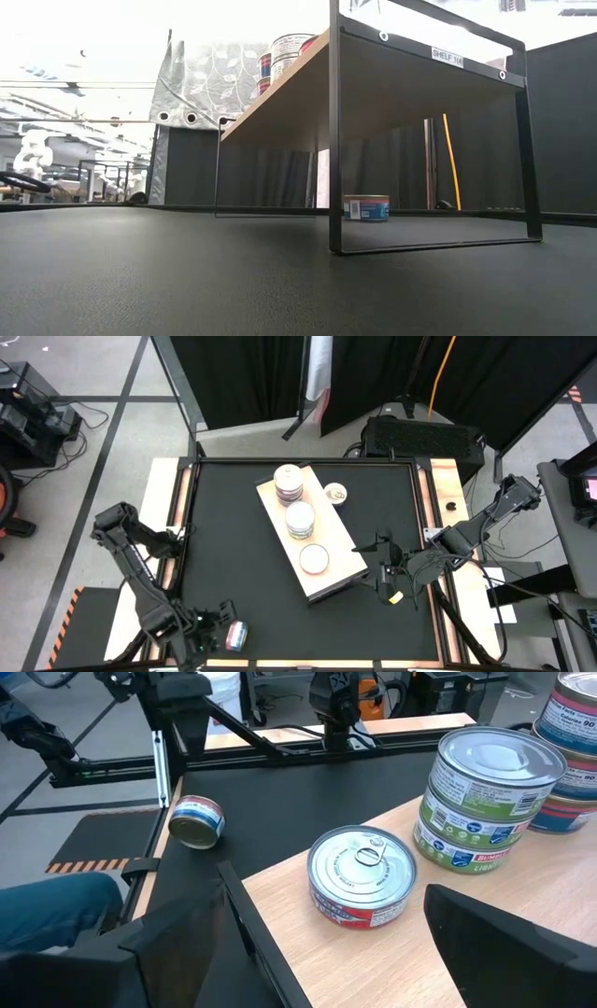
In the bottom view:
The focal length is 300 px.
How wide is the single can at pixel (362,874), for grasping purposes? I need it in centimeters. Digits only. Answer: 8.2
